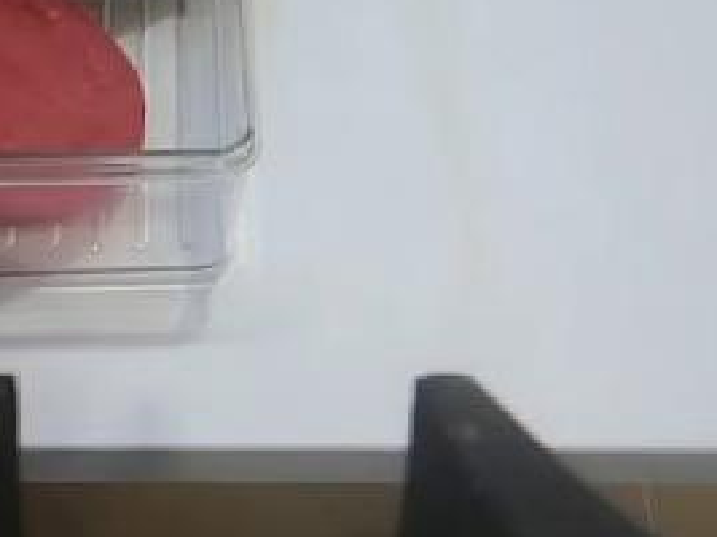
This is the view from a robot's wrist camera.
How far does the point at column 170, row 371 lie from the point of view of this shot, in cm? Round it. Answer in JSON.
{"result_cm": 31}
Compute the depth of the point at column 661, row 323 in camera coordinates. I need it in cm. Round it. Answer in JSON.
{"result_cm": 33}
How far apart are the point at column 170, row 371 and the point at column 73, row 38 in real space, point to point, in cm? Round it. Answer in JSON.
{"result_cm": 10}
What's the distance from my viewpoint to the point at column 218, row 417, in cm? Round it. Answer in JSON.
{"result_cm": 30}
